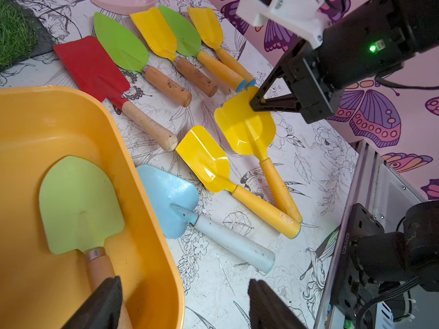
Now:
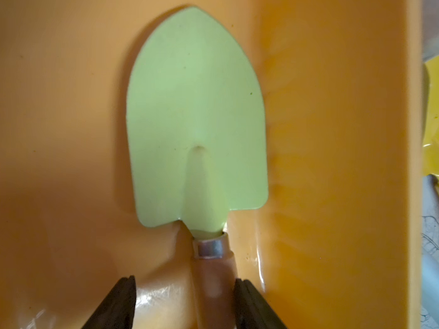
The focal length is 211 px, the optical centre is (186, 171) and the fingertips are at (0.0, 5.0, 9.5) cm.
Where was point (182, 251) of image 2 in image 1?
[81, 263]
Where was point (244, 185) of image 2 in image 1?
[110, 222]
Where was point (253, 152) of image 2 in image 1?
[112, 204]
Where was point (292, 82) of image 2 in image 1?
[116, 170]
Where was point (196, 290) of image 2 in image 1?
[88, 277]
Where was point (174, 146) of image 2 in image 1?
[68, 214]
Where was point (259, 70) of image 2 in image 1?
[105, 170]
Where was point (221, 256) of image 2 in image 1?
[98, 255]
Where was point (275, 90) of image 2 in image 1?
[114, 175]
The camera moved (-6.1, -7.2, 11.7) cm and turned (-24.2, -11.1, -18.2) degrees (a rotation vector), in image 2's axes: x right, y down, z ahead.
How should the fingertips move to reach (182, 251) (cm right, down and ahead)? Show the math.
Match in image 1: (81, 263)
Lens distortion: small
Without the rotation = (81, 263) rotated by (24.2, 11.1, 18.2) degrees = (125, 141)
Shift in y = 141 - 251 = -110 px
Pixels from centre = 141 - 171 = -30 px
Depth = (focal length * move down - pixels from centre * move ahead) / shift = (211 * (-7.2) - (-30) * 11.7) / (-110) = (-1519.2 - (-351)) / (-110) = -1168.2 / (-110) = 10.6 cm
Right of the camera ≈ -0.2 cm
Down from the camera ≈ 3.8 cm
From the fingertips = (right, down, depth) - fingertips = (-0.2, 3.8, 10.6) - (0.0, 5.0, 9.5) = (-0.2, -1.2, 1.1) cm
Would closing now pinch that exact spot? no
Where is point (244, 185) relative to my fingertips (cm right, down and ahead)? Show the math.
Match in image 1: (110, 222)
Lens distortion: small
Without the rotation = (110, 222) rotated by (24.2, 11.1, 18.2) degrees = (156, 113)
Shift in x = 156 - 244 = -88 px
Pixels from centre = 156 - 186 = -30 px
Depth = (focal length * move right - pixels from centre * move ahead) / shift = (211 * (-6.1) - (-30) * 11.7) / (-88) = (-1287.1 - (-351)) / (-88) = -936.1 / (-88) = 10.6 cm
Right of the camera = (x - centre x) * depth / focal length = (244 - 186) * 10.6 / 211 = 2.9 cm
Down from the camera = (y - centre y) * depth / focal length = (185 - 171) * 10.6 / 211 = 0.7 cm
From the fingertips = (right, down, depth) - fingertips = (2.9, 0.7, 10.6) - (0.0, 5.0, 9.5) = (2.9, -4.3, 1.1) cm
Would closing now pinch that exact spot? no
